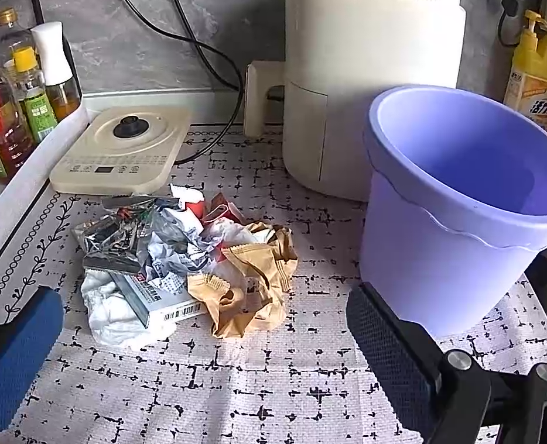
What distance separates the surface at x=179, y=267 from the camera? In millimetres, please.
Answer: 292 mm
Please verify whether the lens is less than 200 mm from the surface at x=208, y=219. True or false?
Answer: false
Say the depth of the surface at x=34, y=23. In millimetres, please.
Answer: 449 mm
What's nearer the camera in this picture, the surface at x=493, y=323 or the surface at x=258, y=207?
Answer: the surface at x=493, y=323
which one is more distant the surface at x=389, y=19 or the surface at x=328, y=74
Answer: the surface at x=328, y=74
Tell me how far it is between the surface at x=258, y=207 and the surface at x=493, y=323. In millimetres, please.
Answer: 303 mm
